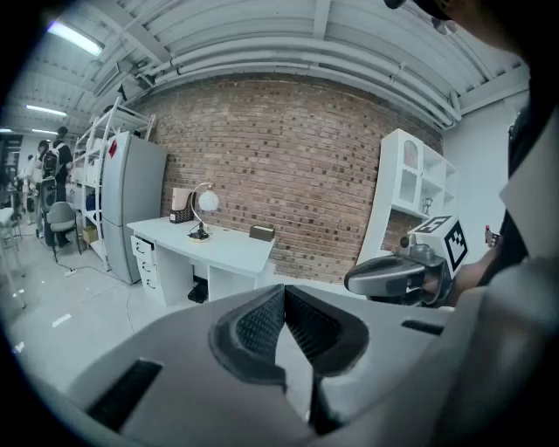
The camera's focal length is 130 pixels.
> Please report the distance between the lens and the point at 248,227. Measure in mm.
1238 millimetres
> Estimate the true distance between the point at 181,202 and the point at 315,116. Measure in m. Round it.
1.50 metres
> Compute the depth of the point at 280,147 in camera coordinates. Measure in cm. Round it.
110 centimetres
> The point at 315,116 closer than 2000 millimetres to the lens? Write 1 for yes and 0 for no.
1
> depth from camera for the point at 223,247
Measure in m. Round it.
0.83 metres
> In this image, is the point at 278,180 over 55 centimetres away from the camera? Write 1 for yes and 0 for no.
1
